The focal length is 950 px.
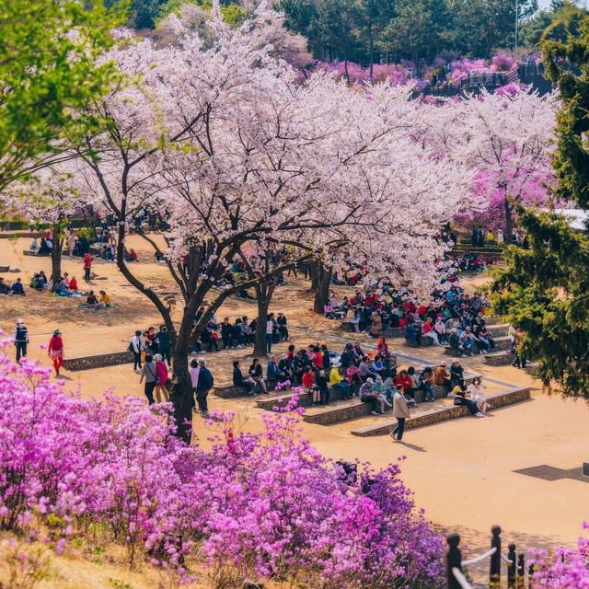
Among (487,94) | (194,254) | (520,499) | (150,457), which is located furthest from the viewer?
(487,94)

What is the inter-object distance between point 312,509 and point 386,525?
3.54 feet

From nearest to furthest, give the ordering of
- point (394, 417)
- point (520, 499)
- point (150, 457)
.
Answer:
point (150, 457), point (520, 499), point (394, 417)

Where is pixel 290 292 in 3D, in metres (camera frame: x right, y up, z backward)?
(-0.18, 0.10, -40.75)

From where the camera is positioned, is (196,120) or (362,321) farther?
(362,321)

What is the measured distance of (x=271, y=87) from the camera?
1719 cm

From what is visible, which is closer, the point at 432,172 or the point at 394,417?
the point at 394,417

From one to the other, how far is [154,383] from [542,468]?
8.58m

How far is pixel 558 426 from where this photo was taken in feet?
79.2

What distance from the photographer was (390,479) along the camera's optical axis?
43.0 feet

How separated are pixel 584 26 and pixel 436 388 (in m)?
11.6

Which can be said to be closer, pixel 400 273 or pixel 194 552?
pixel 194 552

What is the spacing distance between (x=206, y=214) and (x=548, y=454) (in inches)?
375

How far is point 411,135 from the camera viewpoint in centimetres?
5994

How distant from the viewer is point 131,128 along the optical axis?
1738cm

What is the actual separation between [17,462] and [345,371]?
55.4 ft

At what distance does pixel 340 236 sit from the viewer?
18781mm

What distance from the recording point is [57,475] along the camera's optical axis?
10.8m

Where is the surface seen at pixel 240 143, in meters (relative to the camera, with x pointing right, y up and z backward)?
(-1.02, 2.87, -17.94)

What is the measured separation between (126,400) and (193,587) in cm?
417

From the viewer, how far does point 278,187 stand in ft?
56.4

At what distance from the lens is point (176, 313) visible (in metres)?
34.2

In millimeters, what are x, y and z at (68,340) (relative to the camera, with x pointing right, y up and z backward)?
(-6664, -1344, -27875)
